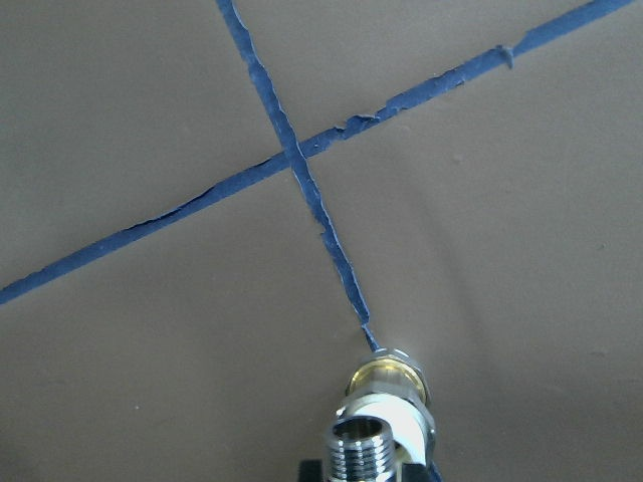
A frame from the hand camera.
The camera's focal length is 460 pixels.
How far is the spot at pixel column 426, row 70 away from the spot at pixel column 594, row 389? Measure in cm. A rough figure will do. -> about 19 cm
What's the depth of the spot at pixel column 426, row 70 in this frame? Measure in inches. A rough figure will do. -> about 10 in
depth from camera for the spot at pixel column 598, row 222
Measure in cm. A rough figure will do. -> about 24 cm
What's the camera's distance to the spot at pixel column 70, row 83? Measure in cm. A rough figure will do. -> about 29 cm
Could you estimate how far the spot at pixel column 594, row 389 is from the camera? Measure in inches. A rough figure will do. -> about 10 in
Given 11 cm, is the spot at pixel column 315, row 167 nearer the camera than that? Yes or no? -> no
